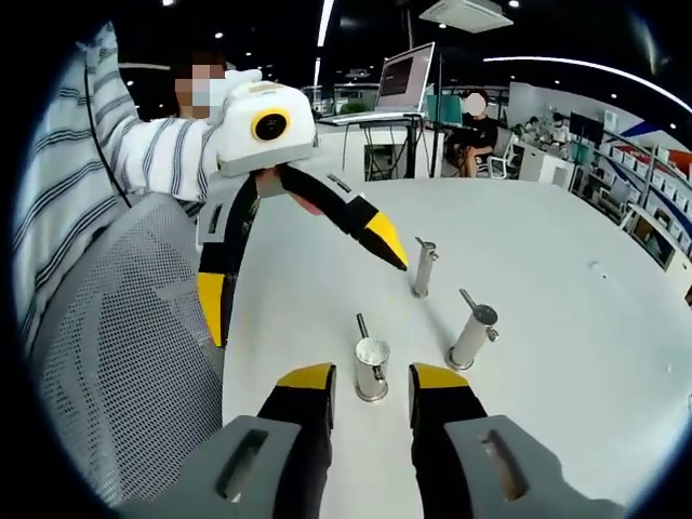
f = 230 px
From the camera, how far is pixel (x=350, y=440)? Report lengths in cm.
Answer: 13.0 centimeters.
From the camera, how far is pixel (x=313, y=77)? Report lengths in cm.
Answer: 359.4 centimeters.
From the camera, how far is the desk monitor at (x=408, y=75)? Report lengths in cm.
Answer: 52.1 centimeters.
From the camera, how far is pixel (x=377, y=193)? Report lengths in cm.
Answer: 48.2 centimeters.
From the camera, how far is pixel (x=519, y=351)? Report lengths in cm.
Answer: 17.4 centimeters.
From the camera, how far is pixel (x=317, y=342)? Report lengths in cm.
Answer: 20.1 centimeters.
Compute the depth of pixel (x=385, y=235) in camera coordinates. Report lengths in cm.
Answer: 17.5 centimeters.
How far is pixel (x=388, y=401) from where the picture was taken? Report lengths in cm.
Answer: 15.5 centimeters.
